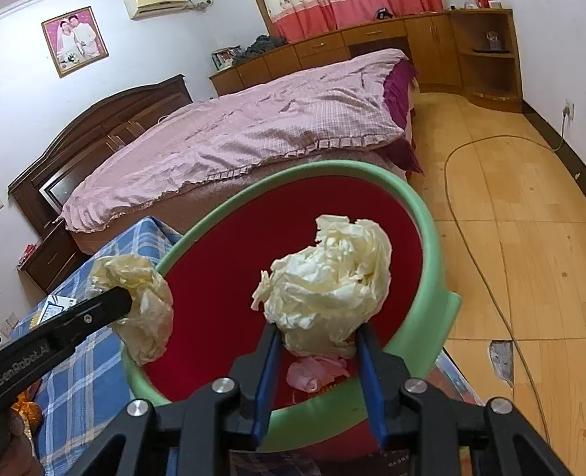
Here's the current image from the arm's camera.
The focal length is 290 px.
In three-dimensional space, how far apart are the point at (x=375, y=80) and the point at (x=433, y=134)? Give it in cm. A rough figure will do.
81cm
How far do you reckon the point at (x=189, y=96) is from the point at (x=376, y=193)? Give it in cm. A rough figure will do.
Around 322cm, point to point.
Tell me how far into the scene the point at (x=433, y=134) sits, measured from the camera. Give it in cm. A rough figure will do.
Roughly 157cm from the viewpoint.
